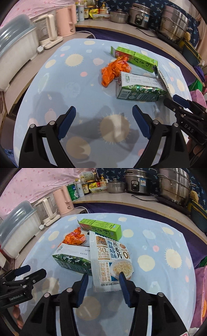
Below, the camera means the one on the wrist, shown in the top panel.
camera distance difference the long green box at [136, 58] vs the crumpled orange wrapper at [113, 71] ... 3 centimeters
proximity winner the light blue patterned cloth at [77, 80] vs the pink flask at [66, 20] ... the light blue patterned cloth
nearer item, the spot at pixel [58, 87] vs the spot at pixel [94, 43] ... the spot at pixel [58, 87]
